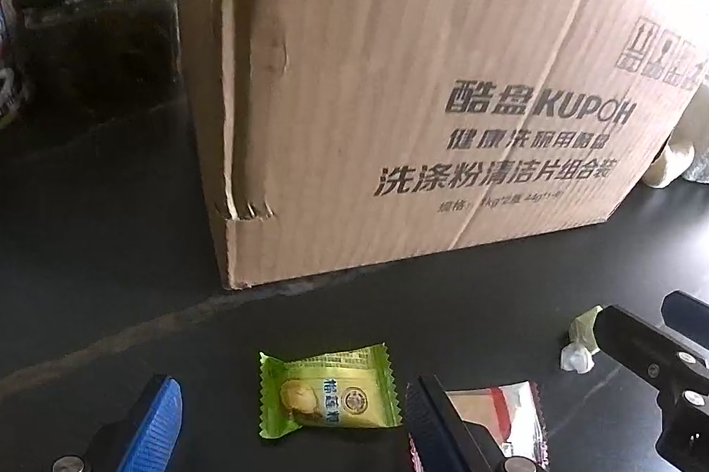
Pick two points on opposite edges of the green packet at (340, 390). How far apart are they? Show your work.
Real size ~ 4.6 cm
Opposite edges: (260, 396), (395, 386)
Apparent size = sqrt((395 - 260)**2 + (396 - 386)**2) = 135 px
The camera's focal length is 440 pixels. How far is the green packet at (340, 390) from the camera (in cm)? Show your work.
Depth = focal length * real size / apparent size = 440 * 4.6 / 135 = 15.0 cm
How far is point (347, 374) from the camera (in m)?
0.14
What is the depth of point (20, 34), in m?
0.20
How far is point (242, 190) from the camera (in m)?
0.13
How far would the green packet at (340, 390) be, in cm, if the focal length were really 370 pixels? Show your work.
Depth = focal length * real size / apparent size = 370 * 4.6 / 135 = 12.6 cm
